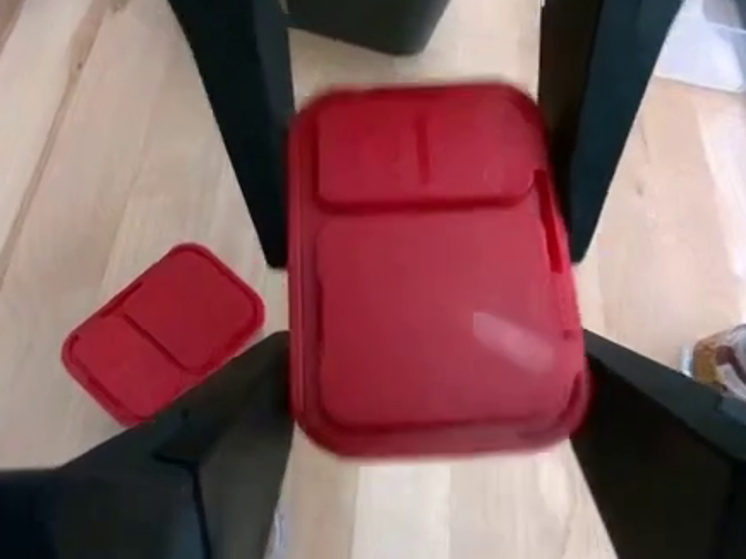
Operator: Is a 45 mm forward movement of the gripper going to undershoot the lid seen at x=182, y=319 with the fingertips? Return JSON.
Robot: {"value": true}
Operator: Please indicate whether the robot's gripper is to the left or right of the lid in the image. Return JSON.
Robot: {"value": "right"}
